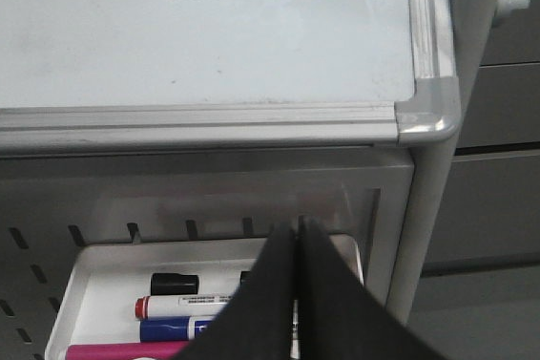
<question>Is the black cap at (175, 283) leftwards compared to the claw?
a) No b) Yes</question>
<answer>b)</answer>
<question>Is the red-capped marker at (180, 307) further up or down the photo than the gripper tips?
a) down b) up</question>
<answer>a)</answer>
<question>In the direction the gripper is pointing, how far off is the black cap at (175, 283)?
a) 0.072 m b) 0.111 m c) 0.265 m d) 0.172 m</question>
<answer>d)</answer>
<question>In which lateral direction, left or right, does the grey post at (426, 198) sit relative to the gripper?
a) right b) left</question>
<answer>a)</answer>
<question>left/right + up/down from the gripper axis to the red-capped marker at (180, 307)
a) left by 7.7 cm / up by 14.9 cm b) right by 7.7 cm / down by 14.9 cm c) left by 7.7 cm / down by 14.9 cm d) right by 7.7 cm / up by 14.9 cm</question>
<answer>c)</answer>
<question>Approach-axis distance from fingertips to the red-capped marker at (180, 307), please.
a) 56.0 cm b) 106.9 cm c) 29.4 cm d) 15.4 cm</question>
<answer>d)</answer>
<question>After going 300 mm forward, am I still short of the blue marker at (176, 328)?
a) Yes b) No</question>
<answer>b)</answer>
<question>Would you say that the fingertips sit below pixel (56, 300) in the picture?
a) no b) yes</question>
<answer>a)</answer>
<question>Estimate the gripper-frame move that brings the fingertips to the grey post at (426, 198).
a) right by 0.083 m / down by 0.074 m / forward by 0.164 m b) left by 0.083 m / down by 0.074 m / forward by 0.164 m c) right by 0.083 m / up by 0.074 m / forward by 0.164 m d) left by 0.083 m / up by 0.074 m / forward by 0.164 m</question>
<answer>a)</answer>
